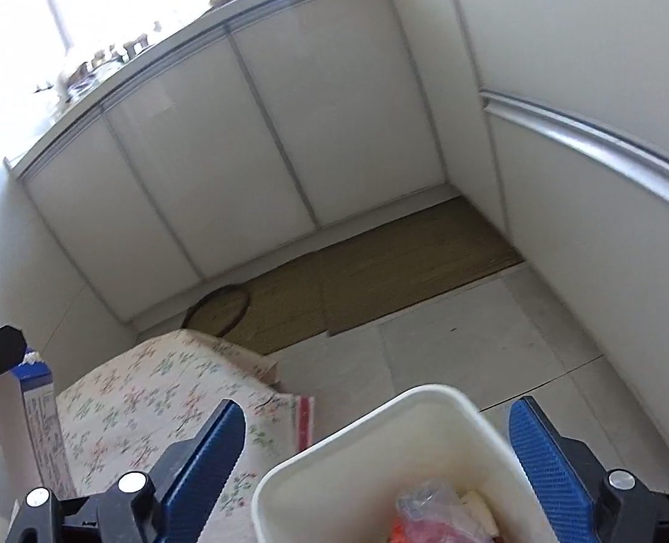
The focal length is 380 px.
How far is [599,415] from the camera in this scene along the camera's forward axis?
1.426ft

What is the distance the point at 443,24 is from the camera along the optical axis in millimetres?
551

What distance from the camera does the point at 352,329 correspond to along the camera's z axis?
2.716ft

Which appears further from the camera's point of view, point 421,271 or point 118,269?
point 118,269

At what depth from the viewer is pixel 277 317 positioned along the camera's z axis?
97.5 cm

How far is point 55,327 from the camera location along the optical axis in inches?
35.06

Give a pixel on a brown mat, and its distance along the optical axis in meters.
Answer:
(416,268), 0.904 meters

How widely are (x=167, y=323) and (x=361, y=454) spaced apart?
1071 millimetres

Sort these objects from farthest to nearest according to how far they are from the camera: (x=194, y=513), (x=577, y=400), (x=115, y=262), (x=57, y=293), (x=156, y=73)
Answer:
(x=115, y=262) → (x=57, y=293) → (x=156, y=73) → (x=577, y=400) → (x=194, y=513)

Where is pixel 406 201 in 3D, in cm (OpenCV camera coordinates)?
(20.6, -20.6, 106.9)

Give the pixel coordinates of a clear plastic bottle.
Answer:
[446, 537]

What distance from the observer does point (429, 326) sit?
2.434 feet

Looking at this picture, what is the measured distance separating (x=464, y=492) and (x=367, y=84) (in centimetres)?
90.1

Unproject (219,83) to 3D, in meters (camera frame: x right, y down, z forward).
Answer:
(-0.301, -0.476, 0.840)

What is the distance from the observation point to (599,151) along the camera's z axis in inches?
12.04

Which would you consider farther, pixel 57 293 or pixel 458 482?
pixel 57 293

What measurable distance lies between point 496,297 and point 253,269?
0.731 metres

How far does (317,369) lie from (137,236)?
700 mm

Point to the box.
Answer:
(34, 408)

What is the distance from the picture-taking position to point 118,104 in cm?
82.3
